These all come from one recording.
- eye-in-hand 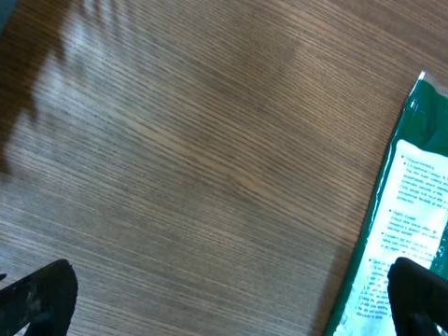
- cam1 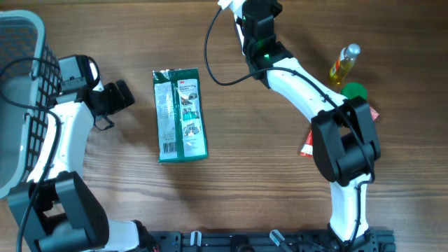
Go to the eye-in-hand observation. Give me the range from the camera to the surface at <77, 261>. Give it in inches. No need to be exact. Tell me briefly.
The surface at <77, 261> appears at a camera distance of 7 in.
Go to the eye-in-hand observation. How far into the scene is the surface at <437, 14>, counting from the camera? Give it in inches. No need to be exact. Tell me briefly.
The range from the camera to the surface at <437, 14> is 8 in.
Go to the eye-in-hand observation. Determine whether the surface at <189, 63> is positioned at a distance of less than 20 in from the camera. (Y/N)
Y
